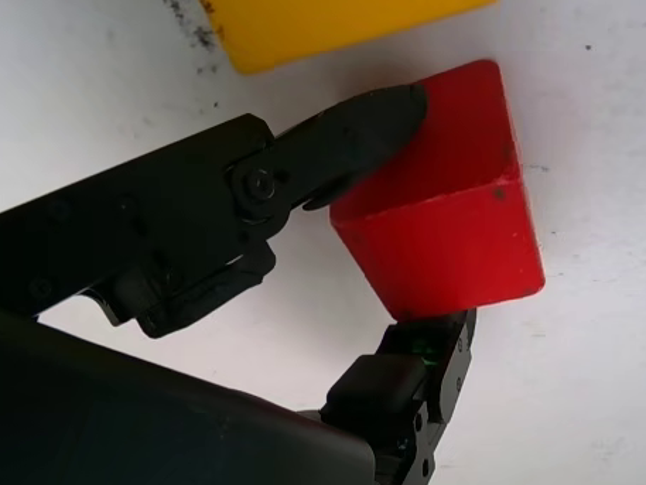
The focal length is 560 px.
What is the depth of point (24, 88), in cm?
16.3
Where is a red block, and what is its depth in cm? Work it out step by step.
Location: (445, 224)
Edge pixels: (329, 215), (522, 174)
Apparent span = √((522 - 329)² + (215 - 174)²) = 197 px
Actual span ≈ 4.3 cm
Distance = focal length × actual span / apparent span = 560 × 4.3 / 197 = 12.2 cm
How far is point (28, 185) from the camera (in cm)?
19.5
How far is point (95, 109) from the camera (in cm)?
16.7
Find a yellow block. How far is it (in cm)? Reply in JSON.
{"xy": [332, 3], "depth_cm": 9.1}
